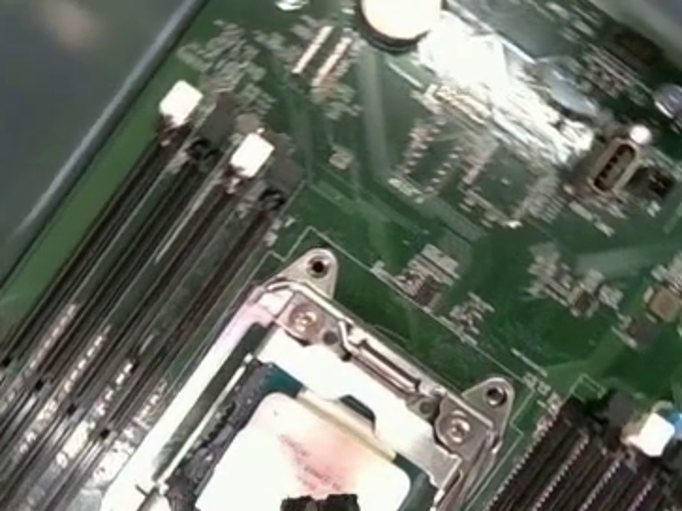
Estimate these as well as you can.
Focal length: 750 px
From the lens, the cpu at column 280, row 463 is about 18 cm away.
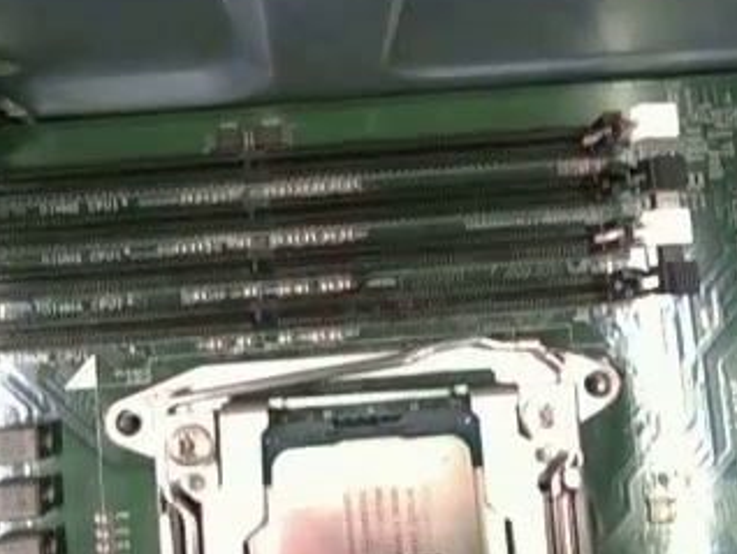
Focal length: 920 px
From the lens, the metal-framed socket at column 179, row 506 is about 18 cm away.
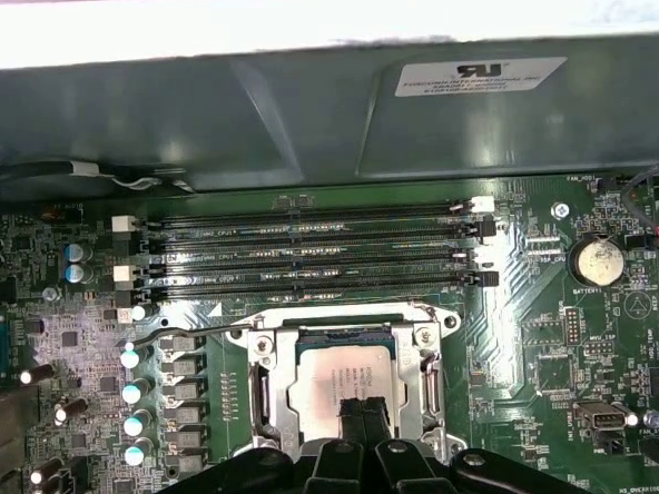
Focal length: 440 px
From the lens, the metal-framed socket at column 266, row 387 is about 19 cm away.
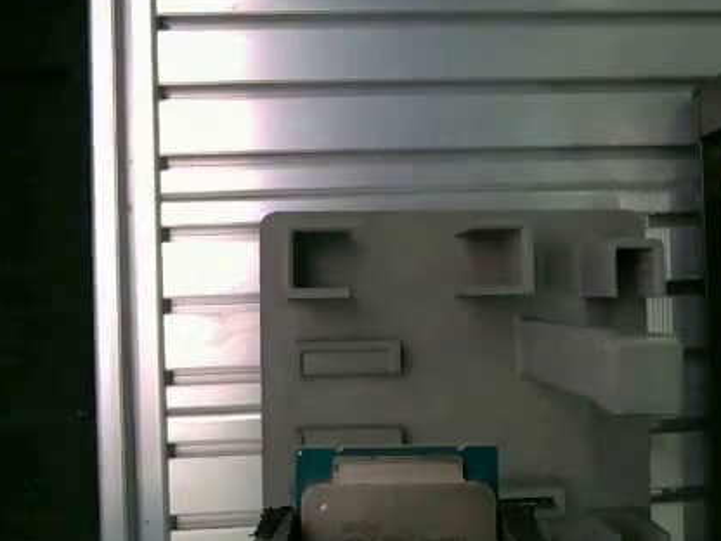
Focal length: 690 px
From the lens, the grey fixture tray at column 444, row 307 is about 38 cm away.
